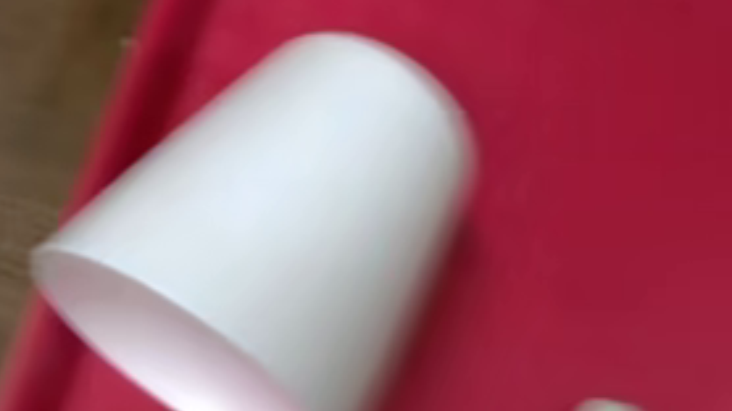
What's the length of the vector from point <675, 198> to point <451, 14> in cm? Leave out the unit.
9.7

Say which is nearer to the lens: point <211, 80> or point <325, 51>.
point <325, 51>

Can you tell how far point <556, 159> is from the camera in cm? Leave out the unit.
27.2

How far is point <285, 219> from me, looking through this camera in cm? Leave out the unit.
16.7

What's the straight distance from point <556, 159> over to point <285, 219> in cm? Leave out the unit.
13.1

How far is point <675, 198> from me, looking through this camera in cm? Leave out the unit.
28.3

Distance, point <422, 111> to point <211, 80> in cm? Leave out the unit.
7.4

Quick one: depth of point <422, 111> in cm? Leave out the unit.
19.6

